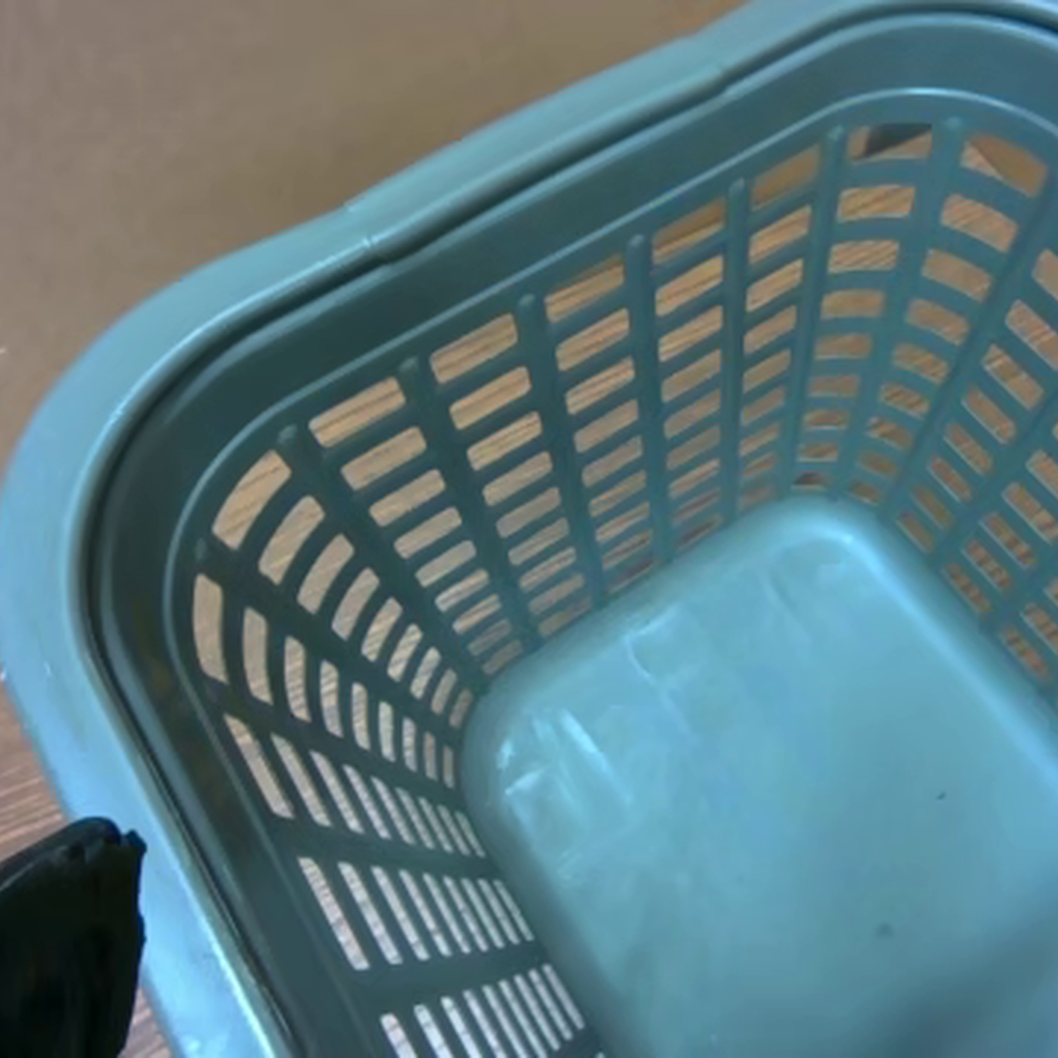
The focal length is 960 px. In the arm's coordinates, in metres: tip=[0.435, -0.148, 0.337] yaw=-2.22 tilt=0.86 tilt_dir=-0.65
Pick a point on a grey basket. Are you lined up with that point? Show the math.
Grey basket: at (680, 265)
Spot straight below the gripper: (646, 938)
Gap right in the image: about 0.010 m
Gap up in the image: about 0.164 m
Image right, in the arm's axes = (cos(yaw), sin(yaw)) = (cos(-2.22), sin(-2.22)) = (-0.605, -0.797)
Image up, in the arm's axes = (-sin(yaw), cos(yaw)) = (0.797, -0.605)
Move = gap right * image right + gap up * image up = 0.010 * (-0.605, -0.797) + 0.164 * (0.797, -0.605) = (0.125, -0.107) m
New position = tip + move = (0.435, -0.148) + (0.125, -0.107) = (0.560, -0.255) m
Distance to move = sqrt(0.125^2 + (-0.107)^2) = 0.165 m
Lined up (within 0.02 m)? 0.165 >= 0.02, so no
